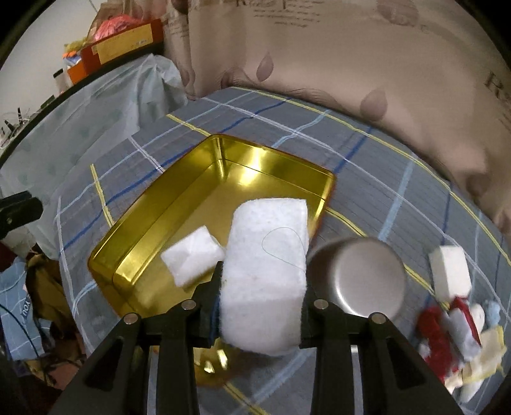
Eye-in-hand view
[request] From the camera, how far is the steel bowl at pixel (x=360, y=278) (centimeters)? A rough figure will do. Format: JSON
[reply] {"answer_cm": 14}
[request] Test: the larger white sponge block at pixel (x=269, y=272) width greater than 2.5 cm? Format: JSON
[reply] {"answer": true}
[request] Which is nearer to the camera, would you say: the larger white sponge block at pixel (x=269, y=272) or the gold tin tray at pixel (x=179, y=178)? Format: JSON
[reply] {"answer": "larger white sponge block"}
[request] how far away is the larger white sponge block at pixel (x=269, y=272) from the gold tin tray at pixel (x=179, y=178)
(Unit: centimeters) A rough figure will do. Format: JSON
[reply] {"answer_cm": 19}
